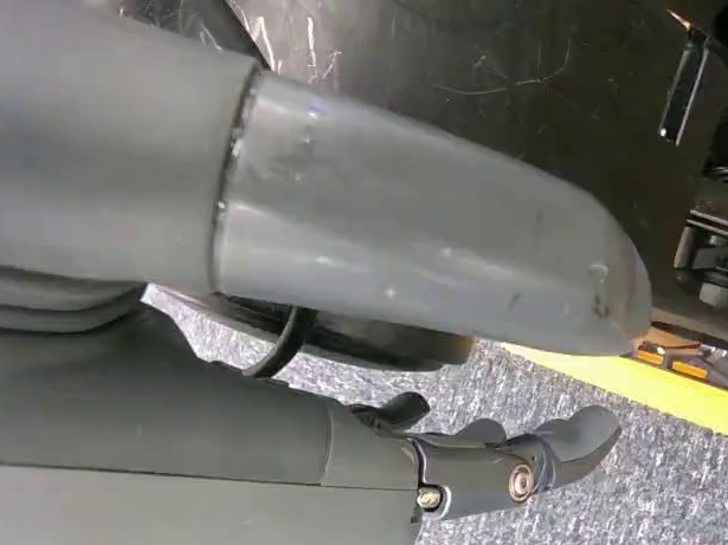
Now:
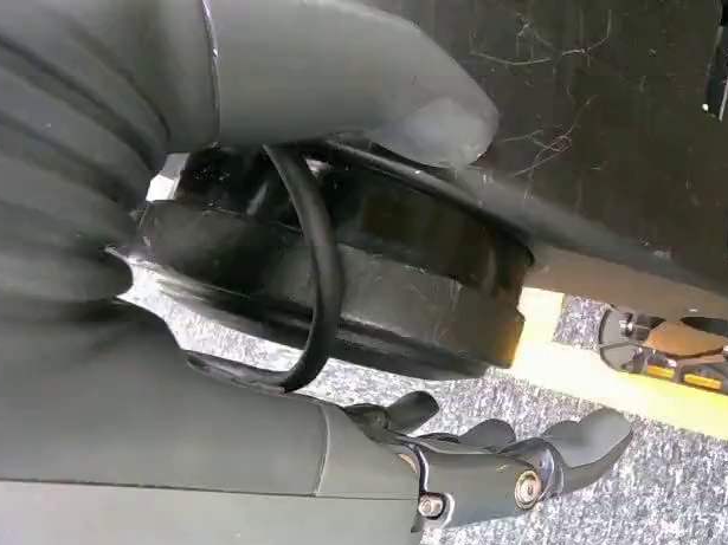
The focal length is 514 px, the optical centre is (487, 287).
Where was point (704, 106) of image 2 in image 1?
[662, 132]
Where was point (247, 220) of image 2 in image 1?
moved
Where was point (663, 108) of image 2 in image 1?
[617, 134]
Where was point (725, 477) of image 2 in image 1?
[702, 462]
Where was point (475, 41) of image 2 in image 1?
[431, 74]
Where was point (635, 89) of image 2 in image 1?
[589, 117]
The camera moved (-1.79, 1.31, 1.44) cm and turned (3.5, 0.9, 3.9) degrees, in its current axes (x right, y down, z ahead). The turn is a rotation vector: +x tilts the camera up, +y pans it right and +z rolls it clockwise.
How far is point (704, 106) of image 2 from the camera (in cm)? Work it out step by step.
Same point in image 1: (662, 132)
Lens distortion: small
Corrected for the turn = (662, 132) rotated by (-3.5, -0.9, -3.9) degrees = (641, 155)
Parallax in x = 641 - 704 = -63 px
Pixels from centre = 641 - 487 = 154 px
Depth = (focal length · move right - pixels from centre · move ahead) / parallax = (514 · (-1.79) - 154 · 1.44) / (-63) = (-920.06 - 221.76) / (-63) = -1141.82 / (-63) = 18.1 cm
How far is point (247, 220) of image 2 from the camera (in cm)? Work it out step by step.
Same point in image 1: it moved, so can't triangulate
Depth ≈ 11.7 cm
